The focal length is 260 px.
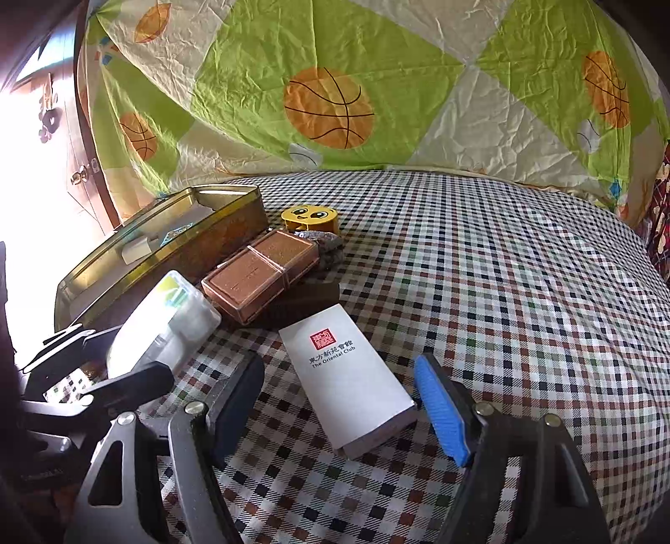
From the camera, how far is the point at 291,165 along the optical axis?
0.468 m

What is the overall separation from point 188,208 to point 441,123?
0.444m

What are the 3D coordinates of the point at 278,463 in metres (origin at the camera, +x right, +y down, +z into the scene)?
(-0.030, 0.088, 0.104)

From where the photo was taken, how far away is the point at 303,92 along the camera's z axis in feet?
1.114

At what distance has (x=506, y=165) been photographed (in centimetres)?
33.3

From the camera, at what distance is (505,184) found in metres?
0.342

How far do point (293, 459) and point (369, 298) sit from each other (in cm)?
12.2

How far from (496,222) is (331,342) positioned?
25.9 centimetres

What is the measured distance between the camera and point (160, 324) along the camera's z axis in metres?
0.104

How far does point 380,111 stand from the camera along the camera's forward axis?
34.0 cm

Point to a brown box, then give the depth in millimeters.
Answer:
[260,272], 153 millimeters

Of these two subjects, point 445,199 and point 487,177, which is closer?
point 445,199

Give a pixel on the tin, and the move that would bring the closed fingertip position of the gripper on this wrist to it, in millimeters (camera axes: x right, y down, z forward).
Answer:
[168,251], offset (-156, -70, 68)

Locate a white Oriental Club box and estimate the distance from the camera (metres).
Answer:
(348,377), 0.113 metres

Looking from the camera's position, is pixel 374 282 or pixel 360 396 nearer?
pixel 360 396

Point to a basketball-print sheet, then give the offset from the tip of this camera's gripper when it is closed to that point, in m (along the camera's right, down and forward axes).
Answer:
(335,105), offset (-0.005, -0.339, 0.218)

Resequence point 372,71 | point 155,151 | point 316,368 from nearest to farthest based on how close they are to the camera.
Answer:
1. point 316,368
2. point 372,71
3. point 155,151

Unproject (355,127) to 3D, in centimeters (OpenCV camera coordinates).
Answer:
(2.9, -26.8, 36.7)

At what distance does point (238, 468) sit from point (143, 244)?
32.4 cm

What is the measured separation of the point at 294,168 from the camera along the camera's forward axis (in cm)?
47.1

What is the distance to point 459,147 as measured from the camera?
1.136 ft
